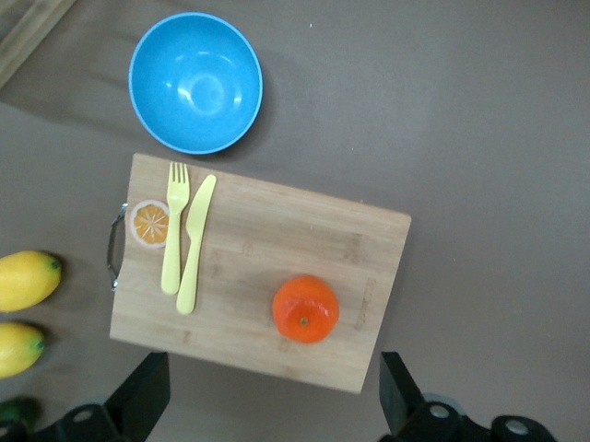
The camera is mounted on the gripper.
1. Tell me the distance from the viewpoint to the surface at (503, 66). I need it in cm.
Looks like 39.9 centimetres.
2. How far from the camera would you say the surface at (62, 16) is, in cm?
Depth: 40.0 centimetres.
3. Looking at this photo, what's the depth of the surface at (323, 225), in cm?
About 42.3 centimetres from the camera.
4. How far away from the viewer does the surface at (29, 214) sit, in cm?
It's about 44.1 centimetres away.
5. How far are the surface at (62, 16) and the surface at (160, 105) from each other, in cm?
Estimated: 15.7 centimetres.
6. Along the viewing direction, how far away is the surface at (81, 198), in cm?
I'd estimate 43.6 centimetres.
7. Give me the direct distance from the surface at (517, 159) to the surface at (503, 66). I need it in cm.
Around 10.7 centimetres, point to point.
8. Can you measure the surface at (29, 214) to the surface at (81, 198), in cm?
It comes to 7.2 centimetres.
